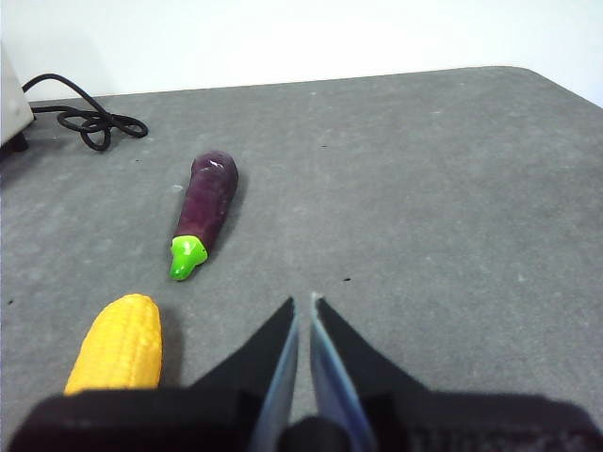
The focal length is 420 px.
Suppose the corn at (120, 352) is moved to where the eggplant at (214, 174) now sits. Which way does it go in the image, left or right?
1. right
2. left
1
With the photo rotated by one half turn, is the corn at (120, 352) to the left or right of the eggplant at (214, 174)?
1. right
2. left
1
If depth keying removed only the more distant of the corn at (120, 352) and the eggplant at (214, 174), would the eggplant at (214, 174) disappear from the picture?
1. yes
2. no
1
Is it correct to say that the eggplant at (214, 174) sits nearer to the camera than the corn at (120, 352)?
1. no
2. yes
1
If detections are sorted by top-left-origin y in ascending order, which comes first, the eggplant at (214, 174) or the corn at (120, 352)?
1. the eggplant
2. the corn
1
